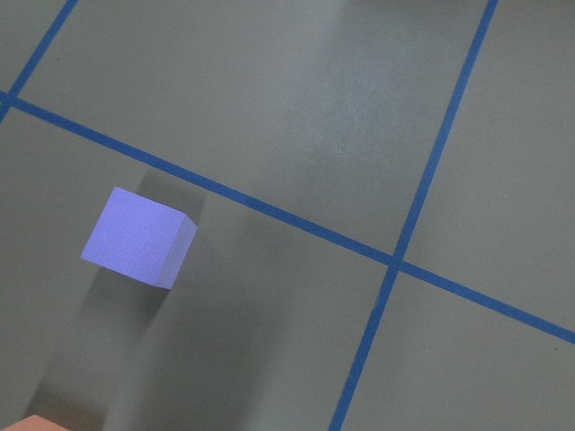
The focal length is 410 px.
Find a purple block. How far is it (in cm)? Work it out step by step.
Location: (140, 238)
Opposite edges: (125, 274), (154, 202)
Size in pixels = √((154 − 125)² + (274 − 202)²) = 78 px
True size ≈ 6.0 cm
Depth = focal length × true size / size in pixels = 410 × 6.0 / 78 = 31.5 cm
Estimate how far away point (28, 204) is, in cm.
38.1
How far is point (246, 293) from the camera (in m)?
0.375
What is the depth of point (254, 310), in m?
0.372
